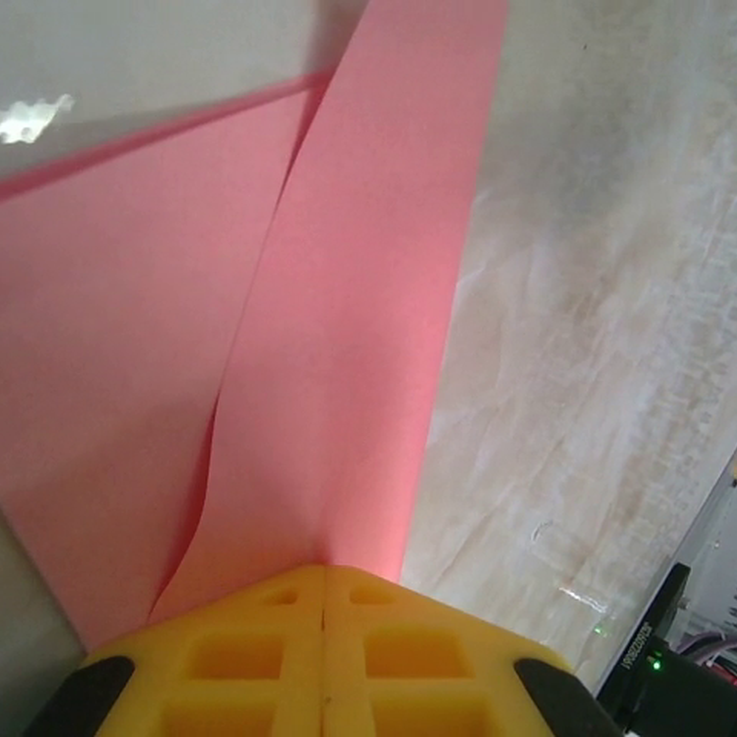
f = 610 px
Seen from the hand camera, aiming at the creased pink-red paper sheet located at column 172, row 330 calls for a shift up.
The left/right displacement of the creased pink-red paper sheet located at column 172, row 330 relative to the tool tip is 1.5 cm left.
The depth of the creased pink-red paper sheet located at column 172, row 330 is 6.0 cm.
